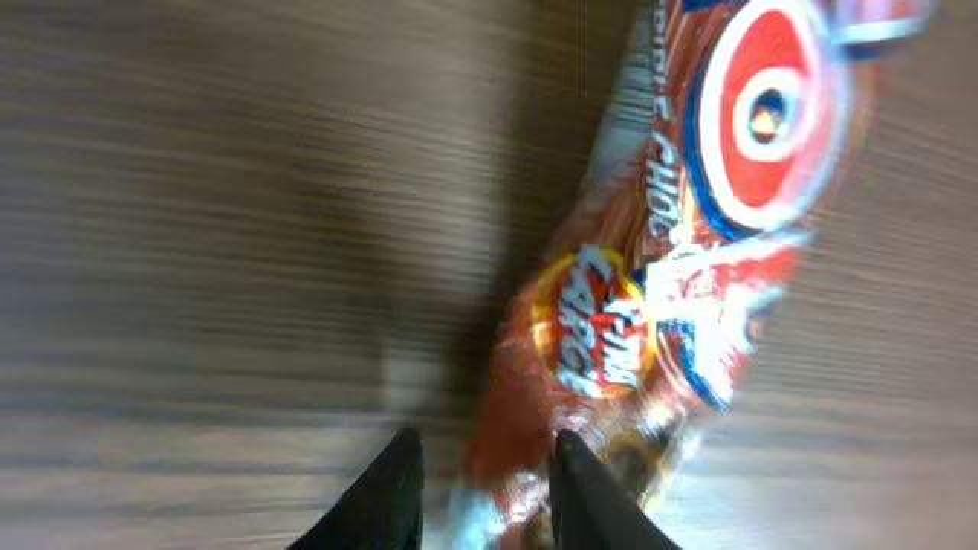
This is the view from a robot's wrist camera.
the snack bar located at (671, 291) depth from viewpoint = 101 mm
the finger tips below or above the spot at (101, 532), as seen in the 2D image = Above
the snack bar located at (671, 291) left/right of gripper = Right
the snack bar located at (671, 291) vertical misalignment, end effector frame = 26 mm up
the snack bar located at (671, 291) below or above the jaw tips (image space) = Above
